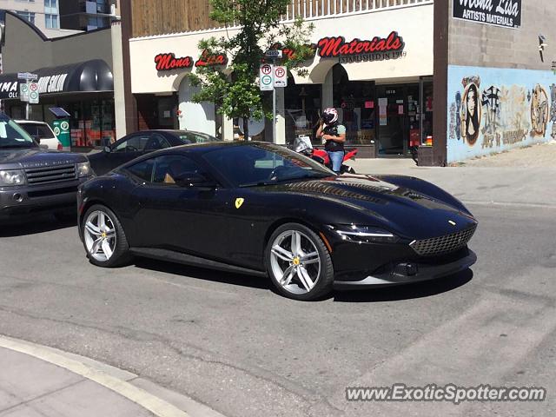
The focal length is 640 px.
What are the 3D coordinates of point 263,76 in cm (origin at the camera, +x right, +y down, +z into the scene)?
(-31, -289, 1400)

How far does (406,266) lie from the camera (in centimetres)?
533

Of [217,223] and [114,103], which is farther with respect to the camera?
[114,103]

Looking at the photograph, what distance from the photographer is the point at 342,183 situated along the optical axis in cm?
633

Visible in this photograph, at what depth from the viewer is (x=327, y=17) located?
67.5 feet

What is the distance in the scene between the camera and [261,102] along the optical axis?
1683 cm

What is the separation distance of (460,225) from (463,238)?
0.13 metres

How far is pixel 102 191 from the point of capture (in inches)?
292

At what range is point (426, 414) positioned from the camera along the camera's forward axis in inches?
144

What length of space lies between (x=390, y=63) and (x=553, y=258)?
1321 cm

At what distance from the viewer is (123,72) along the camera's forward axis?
26.8 meters

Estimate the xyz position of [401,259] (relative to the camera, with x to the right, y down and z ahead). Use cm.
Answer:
(103, 42, 532)

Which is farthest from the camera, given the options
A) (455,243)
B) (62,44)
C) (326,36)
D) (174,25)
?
(62,44)

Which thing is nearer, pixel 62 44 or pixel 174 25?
pixel 174 25

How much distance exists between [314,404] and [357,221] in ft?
6.48

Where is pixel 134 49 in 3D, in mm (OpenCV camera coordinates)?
(-5878, -6482, 26109)

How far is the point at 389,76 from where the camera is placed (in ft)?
63.9

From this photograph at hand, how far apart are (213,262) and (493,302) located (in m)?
2.67

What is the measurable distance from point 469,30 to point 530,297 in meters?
15.4

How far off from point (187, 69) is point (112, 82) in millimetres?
4838

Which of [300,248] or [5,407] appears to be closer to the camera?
[5,407]

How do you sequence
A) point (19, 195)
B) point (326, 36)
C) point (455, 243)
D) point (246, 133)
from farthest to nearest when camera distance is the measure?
point (326, 36) > point (246, 133) > point (19, 195) > point (455, 243)

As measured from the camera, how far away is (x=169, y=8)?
2472 centimetres
